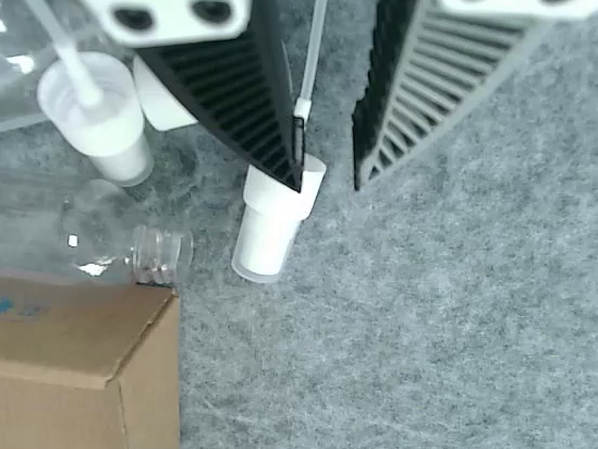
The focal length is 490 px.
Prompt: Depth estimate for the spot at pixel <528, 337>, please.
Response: Close to 6.0 inches.

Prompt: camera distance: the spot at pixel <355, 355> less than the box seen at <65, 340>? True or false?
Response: False

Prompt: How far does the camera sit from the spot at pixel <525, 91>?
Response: 5.3 inches or so.

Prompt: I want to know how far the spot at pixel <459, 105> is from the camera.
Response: The spot at pixel <459, 105> sits about 3.9 inches away.

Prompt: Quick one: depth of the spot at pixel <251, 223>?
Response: 5.5 inches, roughly.

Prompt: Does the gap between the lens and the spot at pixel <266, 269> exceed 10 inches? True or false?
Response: False

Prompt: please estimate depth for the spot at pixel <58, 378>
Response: About 4.9 inches from the camera.

